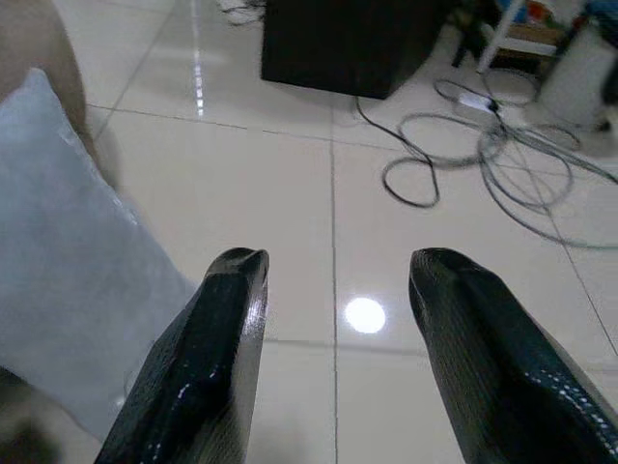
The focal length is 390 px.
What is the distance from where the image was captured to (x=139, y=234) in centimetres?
49.8

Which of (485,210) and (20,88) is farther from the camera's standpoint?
(485,210)

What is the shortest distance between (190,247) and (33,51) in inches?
15.23

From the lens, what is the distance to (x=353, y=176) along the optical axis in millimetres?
922

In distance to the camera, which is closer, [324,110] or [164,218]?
[164,218]

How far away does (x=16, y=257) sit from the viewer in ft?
1.14

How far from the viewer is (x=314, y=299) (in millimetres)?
724

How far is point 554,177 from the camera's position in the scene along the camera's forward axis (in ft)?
3.37

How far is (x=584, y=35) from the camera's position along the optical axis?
3.466ft

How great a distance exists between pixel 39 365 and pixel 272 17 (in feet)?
2.87

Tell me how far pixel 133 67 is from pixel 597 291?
1.23 m

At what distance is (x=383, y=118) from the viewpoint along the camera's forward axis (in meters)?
1.07

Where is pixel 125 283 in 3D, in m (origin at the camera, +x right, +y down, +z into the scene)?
(-0.217, 0.064, 0.465)

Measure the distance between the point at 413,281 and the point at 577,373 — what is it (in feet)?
0.15

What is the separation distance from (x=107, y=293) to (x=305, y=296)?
0.36 metres

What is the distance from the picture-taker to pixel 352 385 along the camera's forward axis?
640mm

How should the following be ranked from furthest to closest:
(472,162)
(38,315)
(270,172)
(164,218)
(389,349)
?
(472,162), (270,172), (164,218), (389,349), (38,315)

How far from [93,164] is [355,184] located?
0.59 m

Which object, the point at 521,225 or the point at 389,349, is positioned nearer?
the point at 389,349

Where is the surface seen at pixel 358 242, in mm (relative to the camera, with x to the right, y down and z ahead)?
(103, 27, 815)

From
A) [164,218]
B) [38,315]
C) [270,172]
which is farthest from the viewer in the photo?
[270,172]

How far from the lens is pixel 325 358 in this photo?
2.166ft

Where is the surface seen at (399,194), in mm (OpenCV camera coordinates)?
(208, -79, 908)
